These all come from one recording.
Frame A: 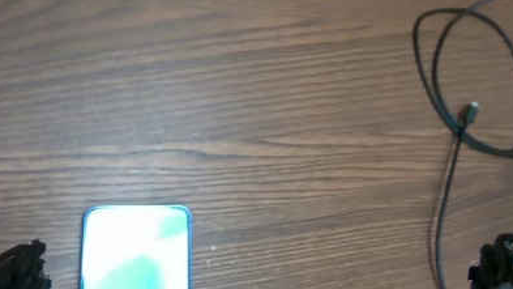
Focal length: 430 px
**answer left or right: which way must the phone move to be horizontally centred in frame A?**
Right

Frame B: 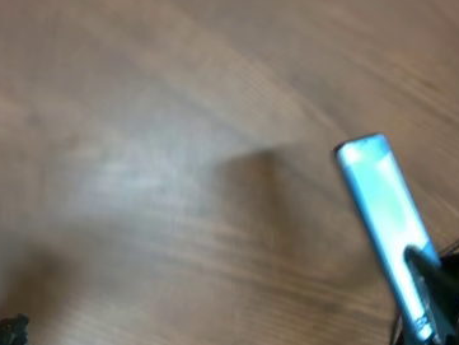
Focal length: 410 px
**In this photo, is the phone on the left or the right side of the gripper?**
Right

